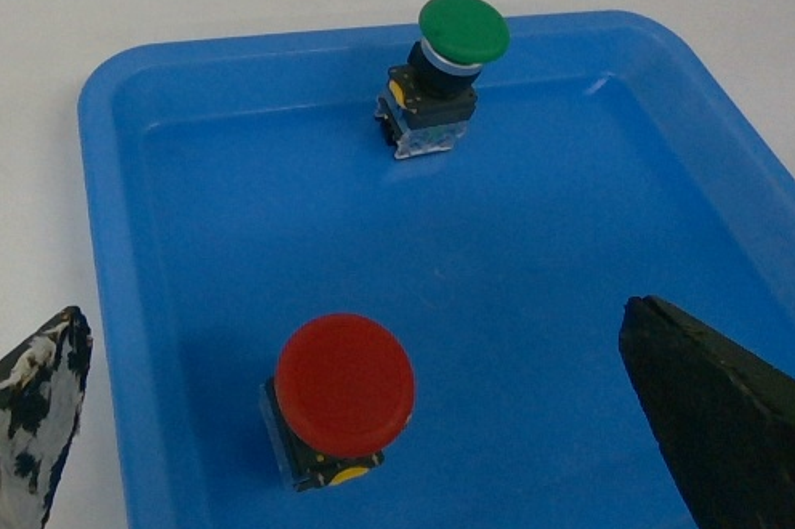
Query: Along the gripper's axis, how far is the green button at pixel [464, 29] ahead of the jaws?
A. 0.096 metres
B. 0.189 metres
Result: B. 0.189 metres
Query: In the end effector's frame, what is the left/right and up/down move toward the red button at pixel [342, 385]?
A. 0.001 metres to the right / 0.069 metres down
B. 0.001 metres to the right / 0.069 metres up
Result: A. 0.001 metres to the right / 0.069 metres down
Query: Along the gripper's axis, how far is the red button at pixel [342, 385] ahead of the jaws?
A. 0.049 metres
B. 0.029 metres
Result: A. 0.049 metres
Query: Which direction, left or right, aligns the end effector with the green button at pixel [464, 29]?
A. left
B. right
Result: B. right
